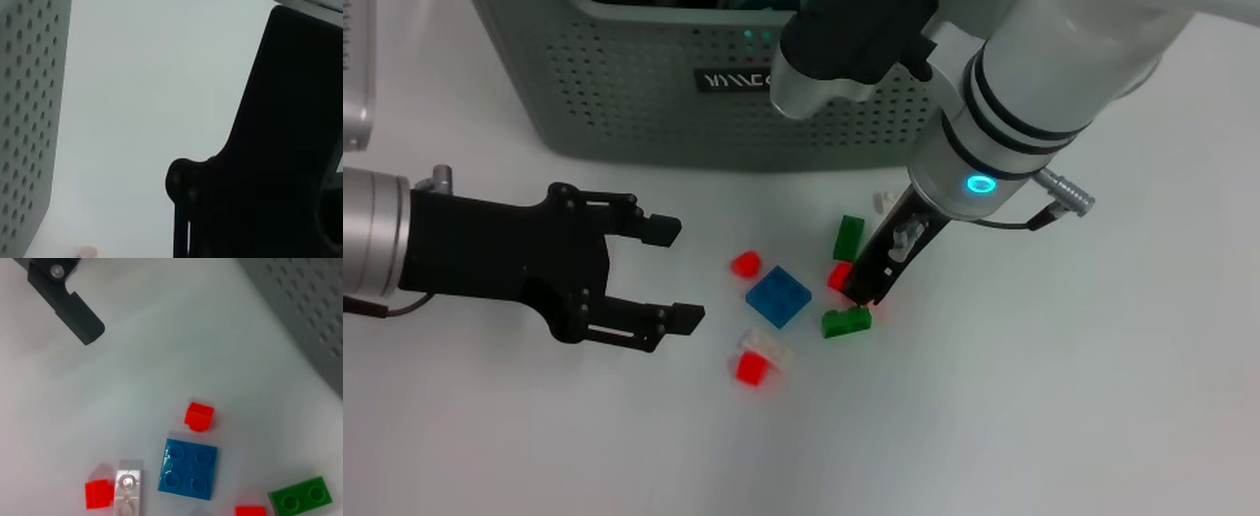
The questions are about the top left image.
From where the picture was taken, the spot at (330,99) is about 23.8 cm away.
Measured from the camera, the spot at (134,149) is 45.7 cm away.
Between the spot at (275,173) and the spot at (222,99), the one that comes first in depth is the spot at (275,173).
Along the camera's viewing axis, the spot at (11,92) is 28.0 cm out.
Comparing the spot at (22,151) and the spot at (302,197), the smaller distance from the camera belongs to the spot at (302,197).
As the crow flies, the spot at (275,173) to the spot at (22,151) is 10.7 cm.
